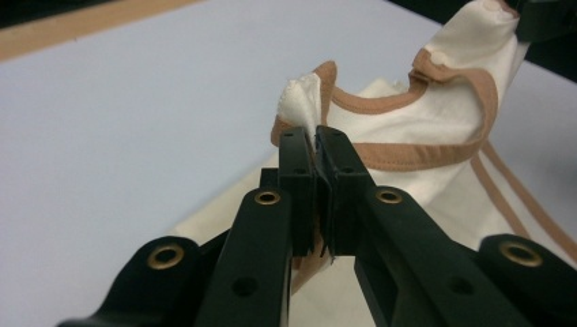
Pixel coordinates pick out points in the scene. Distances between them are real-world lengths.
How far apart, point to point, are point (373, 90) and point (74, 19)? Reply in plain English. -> The distance separating point (373, 90) and point (74, 19) is roughly 379 millimetres.
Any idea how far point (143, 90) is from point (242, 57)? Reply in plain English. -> distance from point (143, 90) to point (242, 57) is roughly 110 millimetres
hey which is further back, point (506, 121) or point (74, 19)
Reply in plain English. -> From the camera's viewpoint, the farther of point (506, 121) and point (74, 19) is point (74, 19).
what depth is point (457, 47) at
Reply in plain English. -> From the lens, point (457, 47) is about 172 millimetres away.
